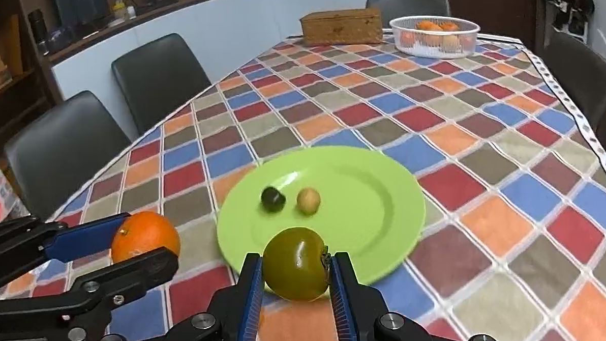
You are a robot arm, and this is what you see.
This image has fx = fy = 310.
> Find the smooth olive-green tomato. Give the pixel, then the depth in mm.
(295,263), 112 mm
